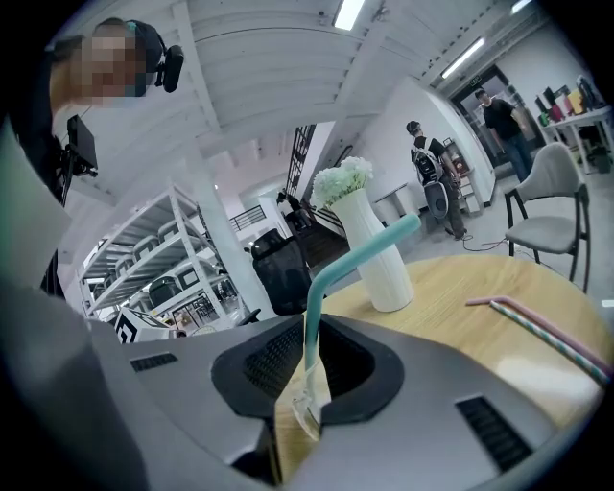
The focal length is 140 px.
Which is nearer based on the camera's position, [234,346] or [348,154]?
[234,346]

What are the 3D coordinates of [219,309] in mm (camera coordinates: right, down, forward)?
(-665, 481, 918)

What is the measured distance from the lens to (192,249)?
918mm

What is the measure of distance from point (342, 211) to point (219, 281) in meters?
1.48

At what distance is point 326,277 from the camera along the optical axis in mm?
95

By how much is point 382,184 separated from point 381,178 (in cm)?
15.4

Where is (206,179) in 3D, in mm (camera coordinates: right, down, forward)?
(-1220, -769, 1431)

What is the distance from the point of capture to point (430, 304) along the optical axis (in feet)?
0.65

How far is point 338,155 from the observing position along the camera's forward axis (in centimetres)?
394.9

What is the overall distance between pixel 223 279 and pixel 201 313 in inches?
160.11

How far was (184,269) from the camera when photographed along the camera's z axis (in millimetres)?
999

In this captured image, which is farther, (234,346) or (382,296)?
(382,296)

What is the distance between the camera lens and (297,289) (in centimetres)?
111.8

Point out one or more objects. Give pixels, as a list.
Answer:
- straw (357,252)

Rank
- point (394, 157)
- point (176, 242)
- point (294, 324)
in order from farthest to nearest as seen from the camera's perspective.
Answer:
1. point (394, 157)
2. point (176, 242)
3. point (294, 324)

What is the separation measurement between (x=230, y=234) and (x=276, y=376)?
5.280 ft

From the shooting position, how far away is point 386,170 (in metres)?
3.06

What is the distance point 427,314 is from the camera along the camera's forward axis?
0.18 meters
